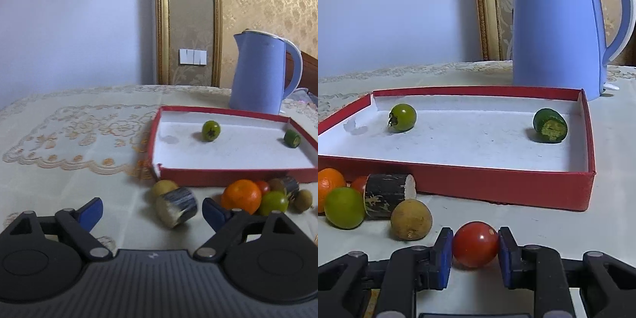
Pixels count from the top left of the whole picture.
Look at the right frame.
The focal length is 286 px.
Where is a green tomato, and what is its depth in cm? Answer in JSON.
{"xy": [402, 117], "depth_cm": 33.7}
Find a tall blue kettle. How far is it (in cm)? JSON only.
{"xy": [561, 27], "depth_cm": 35.2}
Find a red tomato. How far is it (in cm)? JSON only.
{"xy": [476, 244], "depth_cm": 12.9}
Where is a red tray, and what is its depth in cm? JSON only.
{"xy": [508, 179], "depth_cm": 20.0}
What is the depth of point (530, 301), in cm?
13.9
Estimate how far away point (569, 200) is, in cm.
19.5
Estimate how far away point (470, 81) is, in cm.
52.5
